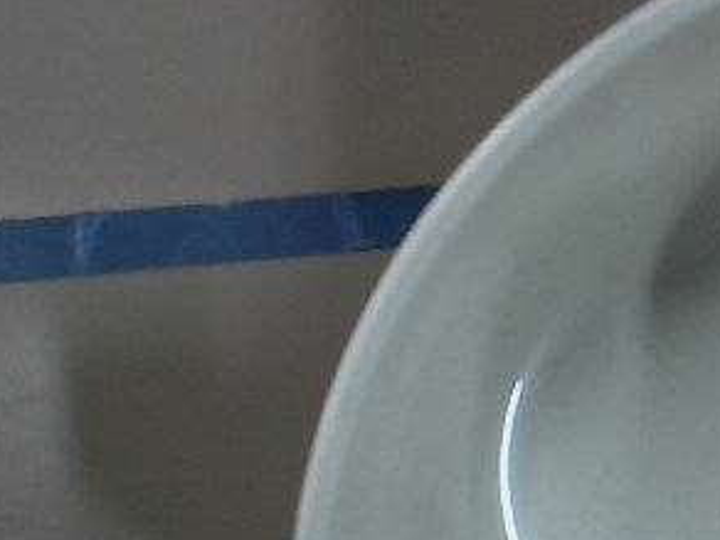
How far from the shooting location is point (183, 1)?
17.6 cm

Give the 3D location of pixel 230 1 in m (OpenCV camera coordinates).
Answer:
(-0.020, -0.041, 0.177)

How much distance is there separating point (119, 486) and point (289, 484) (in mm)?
28

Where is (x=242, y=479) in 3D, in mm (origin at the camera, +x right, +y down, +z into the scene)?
(-19, 35, 186)

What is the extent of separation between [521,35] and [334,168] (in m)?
0.036

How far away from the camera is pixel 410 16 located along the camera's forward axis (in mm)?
181

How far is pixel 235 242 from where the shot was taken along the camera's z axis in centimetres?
18.1

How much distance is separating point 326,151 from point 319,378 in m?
0.037

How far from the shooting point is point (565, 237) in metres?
0.168

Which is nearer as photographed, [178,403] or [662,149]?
[662,149]

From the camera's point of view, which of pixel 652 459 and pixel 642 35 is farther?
pixel 652 459

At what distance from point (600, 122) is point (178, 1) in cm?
6.7

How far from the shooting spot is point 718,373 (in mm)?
181

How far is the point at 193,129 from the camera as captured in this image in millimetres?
179

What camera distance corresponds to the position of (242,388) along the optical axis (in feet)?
0.605

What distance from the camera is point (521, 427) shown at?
0.178 metres

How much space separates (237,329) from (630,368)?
6.2 cm

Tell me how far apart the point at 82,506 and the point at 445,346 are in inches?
2.60

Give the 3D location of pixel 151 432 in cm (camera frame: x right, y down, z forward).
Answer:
(-3.4, 2.6, 18.3)

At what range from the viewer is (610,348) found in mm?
179

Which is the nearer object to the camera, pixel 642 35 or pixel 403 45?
pixel 642 35
